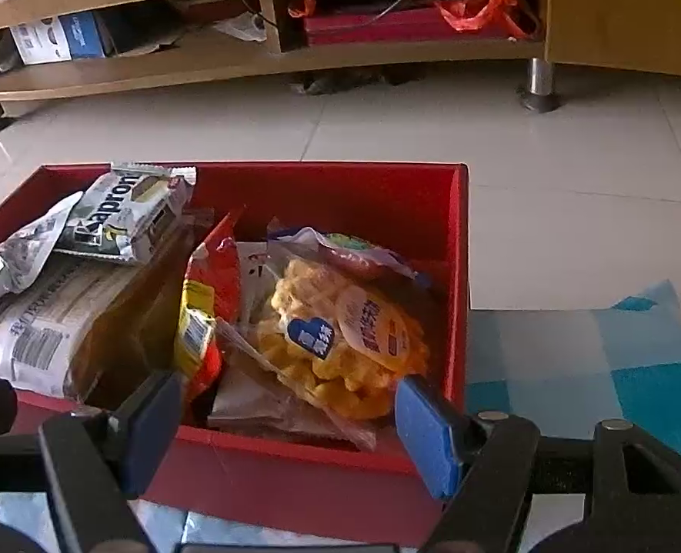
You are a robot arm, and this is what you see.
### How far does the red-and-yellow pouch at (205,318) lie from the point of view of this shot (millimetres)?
227 millimetres.

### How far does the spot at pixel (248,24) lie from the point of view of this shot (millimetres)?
927 millimetres.

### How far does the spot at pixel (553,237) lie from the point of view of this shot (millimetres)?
674 millimetres.

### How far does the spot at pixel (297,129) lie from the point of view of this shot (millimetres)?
893 millimetres.

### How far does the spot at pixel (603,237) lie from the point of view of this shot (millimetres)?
665 millimetres.

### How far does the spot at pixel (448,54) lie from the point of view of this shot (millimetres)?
778 millimetres.

